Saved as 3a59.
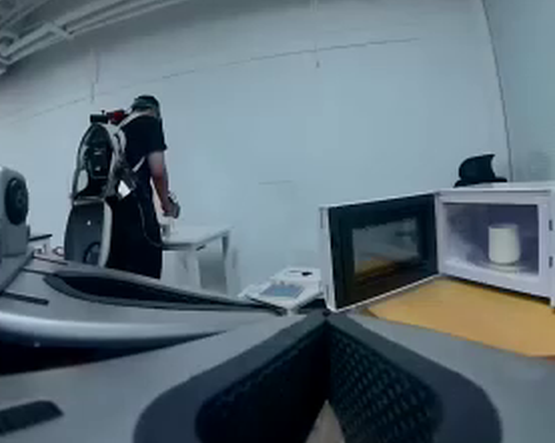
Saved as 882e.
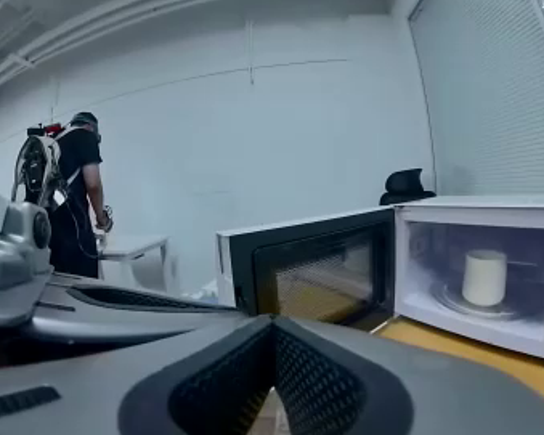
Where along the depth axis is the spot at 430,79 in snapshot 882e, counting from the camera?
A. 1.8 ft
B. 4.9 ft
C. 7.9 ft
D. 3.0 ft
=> B.
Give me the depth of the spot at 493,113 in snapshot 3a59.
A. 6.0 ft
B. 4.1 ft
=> A.
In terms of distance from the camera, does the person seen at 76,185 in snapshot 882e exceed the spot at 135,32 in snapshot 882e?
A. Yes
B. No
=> B.
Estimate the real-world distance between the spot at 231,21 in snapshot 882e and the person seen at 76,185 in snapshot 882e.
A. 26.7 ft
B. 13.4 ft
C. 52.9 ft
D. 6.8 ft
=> D.
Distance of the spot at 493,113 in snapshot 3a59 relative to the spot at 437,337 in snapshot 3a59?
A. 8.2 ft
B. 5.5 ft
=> A.
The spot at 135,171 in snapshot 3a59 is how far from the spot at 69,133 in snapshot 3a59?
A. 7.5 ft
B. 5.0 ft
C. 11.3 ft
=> A.
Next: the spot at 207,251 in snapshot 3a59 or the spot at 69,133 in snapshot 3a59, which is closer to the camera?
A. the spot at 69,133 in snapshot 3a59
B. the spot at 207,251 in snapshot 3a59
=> B.
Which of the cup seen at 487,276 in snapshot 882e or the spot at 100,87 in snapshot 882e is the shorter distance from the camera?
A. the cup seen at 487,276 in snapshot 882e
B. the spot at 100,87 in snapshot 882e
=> A.
